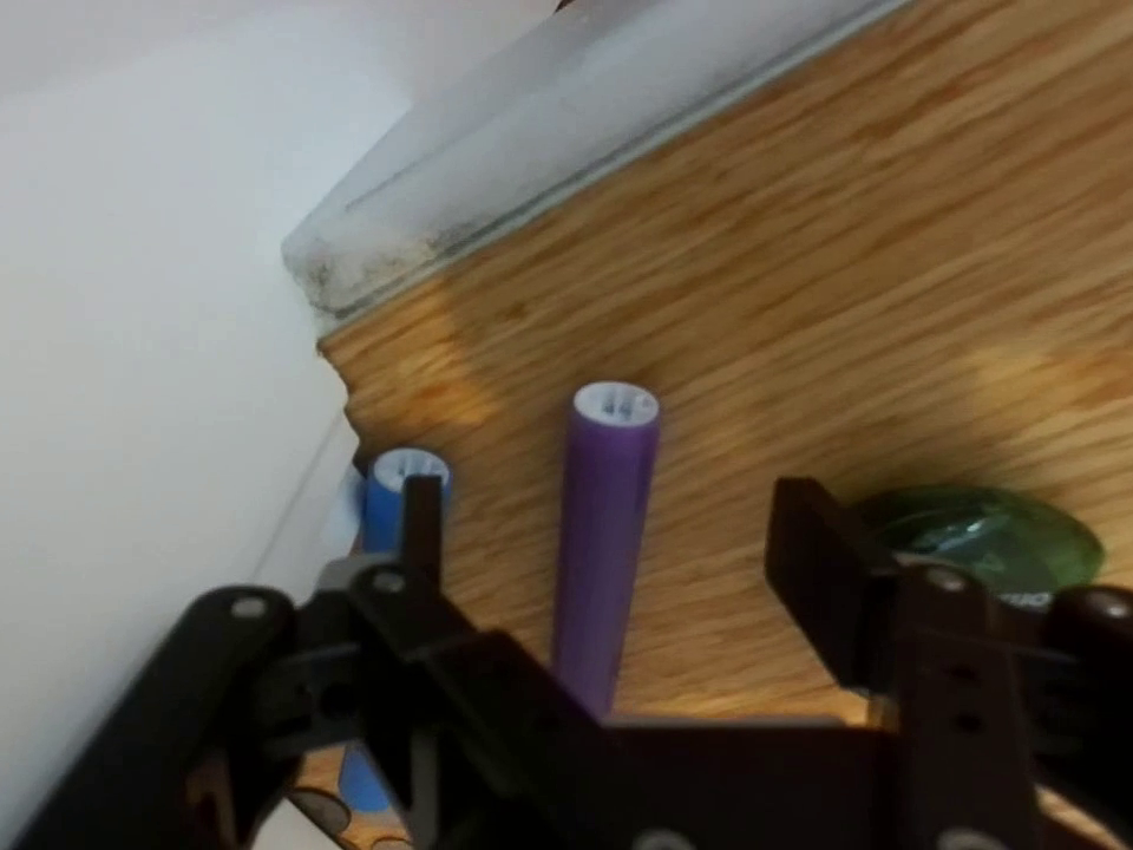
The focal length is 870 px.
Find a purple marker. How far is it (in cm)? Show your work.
Pixel: (614, 411)
Endpoints: (559, 543), (638, 554)
Span in the image = √((638 - 559)² + (554 - 543)²) = 80 px
Physical span ≈ 1.6 cm
Depth = focal length × physical span / span in the image = 870 × 1.6 / 80 = 17.4 cm
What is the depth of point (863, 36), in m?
0.134
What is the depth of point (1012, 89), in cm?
13.4
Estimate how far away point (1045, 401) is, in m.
0.161
